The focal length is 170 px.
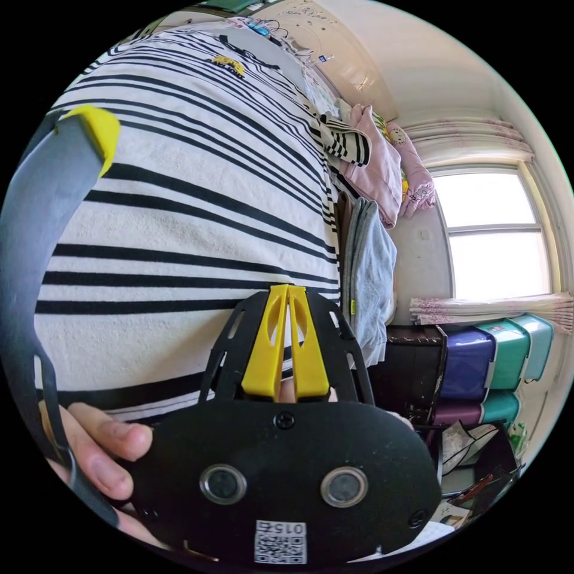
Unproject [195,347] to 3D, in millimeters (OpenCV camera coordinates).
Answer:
(-77, 46, 122)

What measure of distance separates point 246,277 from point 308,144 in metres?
0.383

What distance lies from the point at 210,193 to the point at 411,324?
2213 mm

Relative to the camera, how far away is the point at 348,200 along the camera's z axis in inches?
15.18

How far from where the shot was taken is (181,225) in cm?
11.8

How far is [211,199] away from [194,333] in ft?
0.409

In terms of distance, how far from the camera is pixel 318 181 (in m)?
0.324

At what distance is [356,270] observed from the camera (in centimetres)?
37.4

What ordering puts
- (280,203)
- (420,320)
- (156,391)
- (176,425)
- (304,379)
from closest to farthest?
(176,425) < (304,379) < (156,391) < (280,203) < (420,320)

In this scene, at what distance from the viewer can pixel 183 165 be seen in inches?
4.43

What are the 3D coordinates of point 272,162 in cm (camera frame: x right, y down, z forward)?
(-2.3, -19.5, 21.2)

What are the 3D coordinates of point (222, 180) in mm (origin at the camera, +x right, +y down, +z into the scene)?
(-69, -117, 148)

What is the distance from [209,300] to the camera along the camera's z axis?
137 mm

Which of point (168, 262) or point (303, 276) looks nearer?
point (168, 262)

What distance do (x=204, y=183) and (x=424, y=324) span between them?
1916mm

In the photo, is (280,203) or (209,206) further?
(280,203)

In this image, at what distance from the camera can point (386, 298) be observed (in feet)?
1.619

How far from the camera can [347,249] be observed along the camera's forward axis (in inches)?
15.25

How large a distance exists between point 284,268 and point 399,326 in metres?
1.944

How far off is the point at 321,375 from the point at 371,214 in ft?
1.337

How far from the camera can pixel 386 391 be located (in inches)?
43.20

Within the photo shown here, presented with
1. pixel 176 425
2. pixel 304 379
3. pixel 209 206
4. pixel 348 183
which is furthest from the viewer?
pixel 348 183

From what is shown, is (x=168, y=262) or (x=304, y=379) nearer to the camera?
(x=304, y=379)
